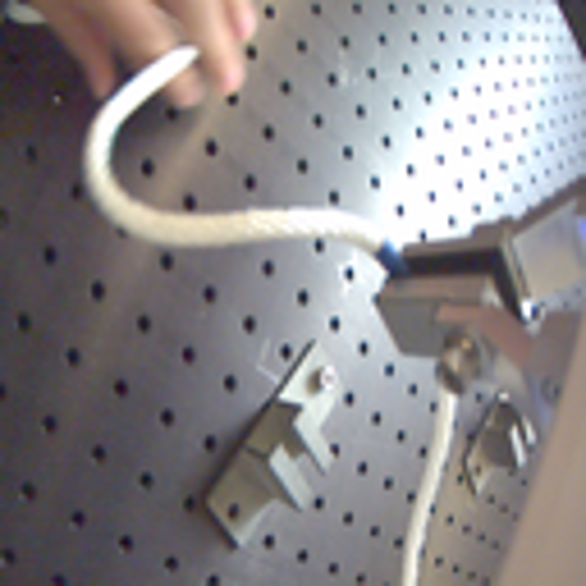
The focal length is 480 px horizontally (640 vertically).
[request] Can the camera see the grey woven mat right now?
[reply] No.
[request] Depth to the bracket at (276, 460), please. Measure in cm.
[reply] 22.1
